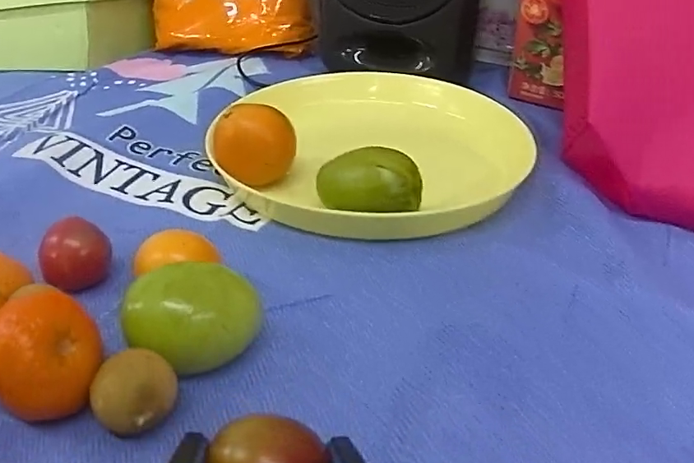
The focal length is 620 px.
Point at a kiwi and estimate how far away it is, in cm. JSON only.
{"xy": [136, 389], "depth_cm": 18.9}
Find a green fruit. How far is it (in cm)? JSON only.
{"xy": [373, 177], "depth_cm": 28.7}
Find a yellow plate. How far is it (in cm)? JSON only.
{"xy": [474, 151], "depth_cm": 36.8}
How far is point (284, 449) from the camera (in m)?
0.13
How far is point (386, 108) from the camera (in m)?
0.43
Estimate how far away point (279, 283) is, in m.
0.27
